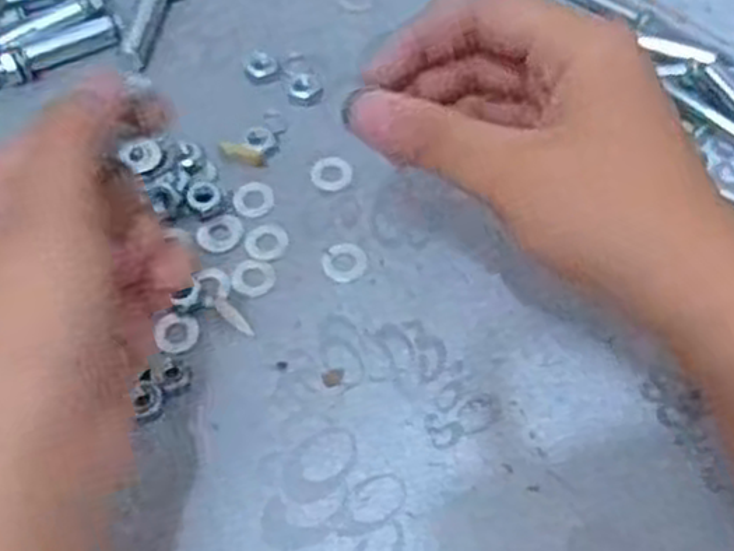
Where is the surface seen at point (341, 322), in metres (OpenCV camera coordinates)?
(-0.009, 0.017, 0.367)

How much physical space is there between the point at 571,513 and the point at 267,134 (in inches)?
7.44

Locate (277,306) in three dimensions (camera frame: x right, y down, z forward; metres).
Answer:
(-0.032, 0.011, 0.373)

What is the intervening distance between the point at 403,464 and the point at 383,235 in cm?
9.2

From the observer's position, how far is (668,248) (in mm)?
290

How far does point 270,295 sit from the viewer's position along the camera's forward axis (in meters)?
0.376

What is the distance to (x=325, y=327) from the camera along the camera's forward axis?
1.203 ft

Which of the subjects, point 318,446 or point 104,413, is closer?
point 104,413

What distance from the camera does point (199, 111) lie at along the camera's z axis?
0.420 m

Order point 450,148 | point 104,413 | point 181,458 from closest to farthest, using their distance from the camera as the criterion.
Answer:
point 104,413 < point 450,148 < point 181,458

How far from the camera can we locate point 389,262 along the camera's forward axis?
379 mm

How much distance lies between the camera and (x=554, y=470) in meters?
0.333

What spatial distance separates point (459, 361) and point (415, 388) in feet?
0.059

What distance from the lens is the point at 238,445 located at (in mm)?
343

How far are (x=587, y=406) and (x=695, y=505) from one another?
47 mm

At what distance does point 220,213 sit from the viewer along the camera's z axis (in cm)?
39.5

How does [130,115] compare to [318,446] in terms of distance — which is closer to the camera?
[130,115]

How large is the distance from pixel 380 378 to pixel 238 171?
0.107 meters

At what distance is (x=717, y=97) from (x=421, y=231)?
0.129 meters

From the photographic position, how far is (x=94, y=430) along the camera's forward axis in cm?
26.6

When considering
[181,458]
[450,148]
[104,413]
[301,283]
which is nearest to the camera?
[104,413]

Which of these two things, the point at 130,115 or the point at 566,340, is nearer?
the point at 130,115

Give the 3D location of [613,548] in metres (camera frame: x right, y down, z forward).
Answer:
(0.077, 0.086, 0.319)
